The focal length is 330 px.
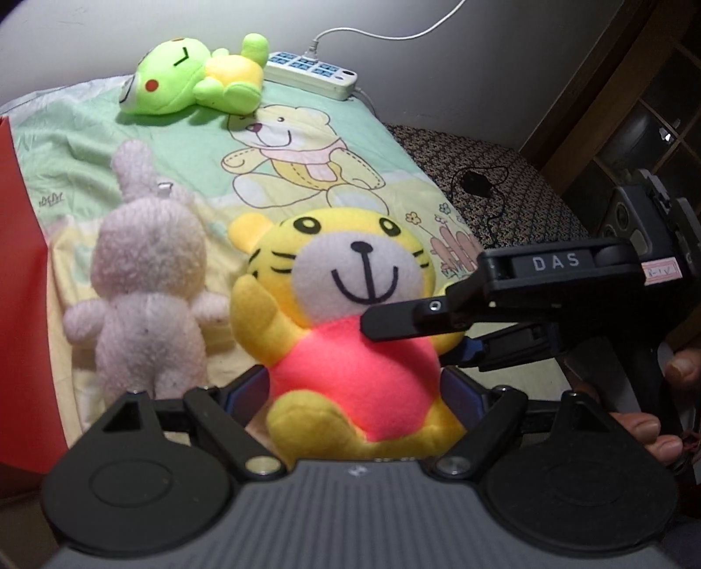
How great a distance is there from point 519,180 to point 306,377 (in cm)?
99.8

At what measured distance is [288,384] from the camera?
0.498ft

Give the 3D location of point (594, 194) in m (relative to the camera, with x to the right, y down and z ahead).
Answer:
(0.927, -0.384, 1.009)

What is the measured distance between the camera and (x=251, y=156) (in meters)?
0.320

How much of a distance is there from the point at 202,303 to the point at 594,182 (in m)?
1.383

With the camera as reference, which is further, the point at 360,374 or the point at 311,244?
the point at 311,244

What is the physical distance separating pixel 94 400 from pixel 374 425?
0.533 feet

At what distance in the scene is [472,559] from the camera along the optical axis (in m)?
0.035

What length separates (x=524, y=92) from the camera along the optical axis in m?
0.842

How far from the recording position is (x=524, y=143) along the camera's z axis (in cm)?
109.7

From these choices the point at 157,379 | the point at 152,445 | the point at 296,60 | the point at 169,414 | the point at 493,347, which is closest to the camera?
the point at 152,445

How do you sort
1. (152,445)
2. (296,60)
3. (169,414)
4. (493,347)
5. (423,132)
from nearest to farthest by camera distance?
(152,445) < (169,414) < (493,347) < (296,60) < (423,132)

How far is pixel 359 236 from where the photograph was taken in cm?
18.2

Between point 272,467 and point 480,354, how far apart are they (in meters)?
0.166

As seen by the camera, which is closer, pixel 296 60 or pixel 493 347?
pixel 493 347

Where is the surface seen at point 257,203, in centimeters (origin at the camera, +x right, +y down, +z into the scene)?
(-9.5, -8.0, 28.2)

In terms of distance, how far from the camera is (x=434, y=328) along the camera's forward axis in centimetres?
14.8

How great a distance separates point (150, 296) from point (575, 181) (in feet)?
4.647

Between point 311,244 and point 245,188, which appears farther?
point 245,188

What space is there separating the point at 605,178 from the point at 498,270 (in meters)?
1.313

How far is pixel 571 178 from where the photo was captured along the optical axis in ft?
3.459

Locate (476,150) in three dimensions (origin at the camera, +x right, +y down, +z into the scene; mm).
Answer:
(357, -435, 896)

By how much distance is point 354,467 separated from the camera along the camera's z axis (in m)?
0.061
